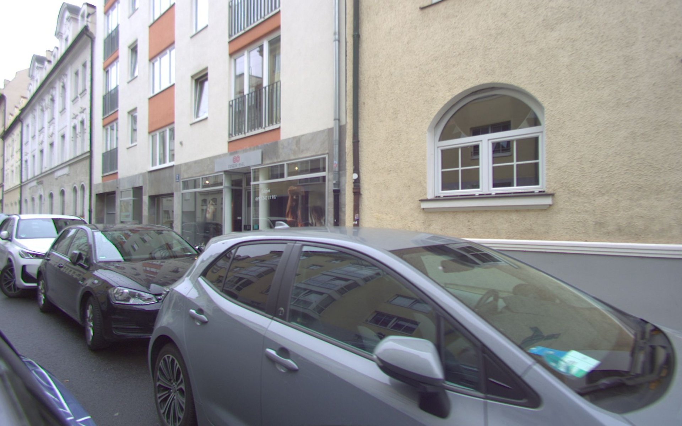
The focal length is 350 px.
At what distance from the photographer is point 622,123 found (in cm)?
415

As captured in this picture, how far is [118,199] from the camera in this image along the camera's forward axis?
15.6m

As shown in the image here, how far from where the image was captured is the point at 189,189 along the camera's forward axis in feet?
38.7

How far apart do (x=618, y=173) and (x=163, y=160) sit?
14265 mm

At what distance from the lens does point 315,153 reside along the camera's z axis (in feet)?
24.7

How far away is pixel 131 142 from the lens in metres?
15.0

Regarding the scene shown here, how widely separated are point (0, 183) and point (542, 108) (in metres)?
61.1

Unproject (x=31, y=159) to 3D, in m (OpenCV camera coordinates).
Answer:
(-25.94, -4.31, 30.25)

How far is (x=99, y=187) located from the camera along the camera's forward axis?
17.4 metres

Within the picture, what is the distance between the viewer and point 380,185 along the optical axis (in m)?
6.38

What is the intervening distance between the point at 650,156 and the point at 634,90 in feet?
2.59

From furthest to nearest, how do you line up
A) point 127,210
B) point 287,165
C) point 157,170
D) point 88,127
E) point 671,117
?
point 88,127
point 127,210
point 157,170
point 287,165
point 671,117

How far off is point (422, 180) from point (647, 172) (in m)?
2.77

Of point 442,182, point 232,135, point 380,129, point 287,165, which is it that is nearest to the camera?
point 442,182

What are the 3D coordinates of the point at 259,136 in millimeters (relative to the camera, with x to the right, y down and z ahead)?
(-1905, -1813, 8819)

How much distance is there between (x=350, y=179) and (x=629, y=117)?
4.16 m

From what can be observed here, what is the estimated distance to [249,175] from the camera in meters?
10.3

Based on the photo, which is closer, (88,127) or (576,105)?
(576,105)

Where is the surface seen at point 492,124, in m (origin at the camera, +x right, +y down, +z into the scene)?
(4.09, -2.21, 9.27)

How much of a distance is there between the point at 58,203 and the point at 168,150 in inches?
587

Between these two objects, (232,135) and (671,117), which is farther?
(232,135)

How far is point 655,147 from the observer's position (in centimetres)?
397

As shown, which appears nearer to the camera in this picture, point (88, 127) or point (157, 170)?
point (157, 170)
